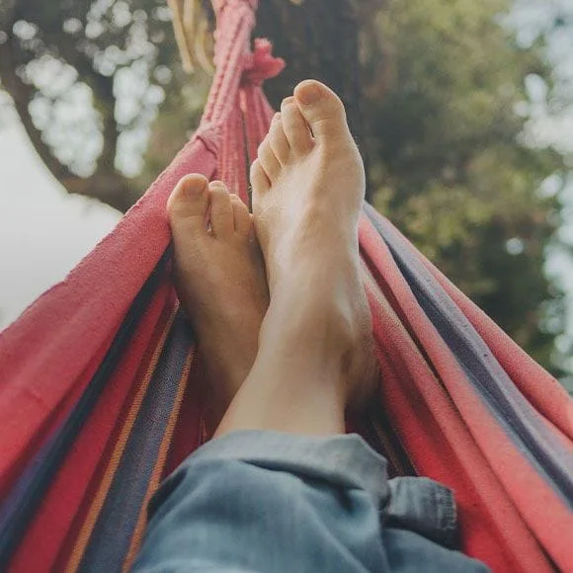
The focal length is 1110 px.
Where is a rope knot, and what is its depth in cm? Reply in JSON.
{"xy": [262, 63], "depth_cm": 113.3}
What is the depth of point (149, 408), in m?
0.748
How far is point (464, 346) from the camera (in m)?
0.765
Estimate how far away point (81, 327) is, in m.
0.684
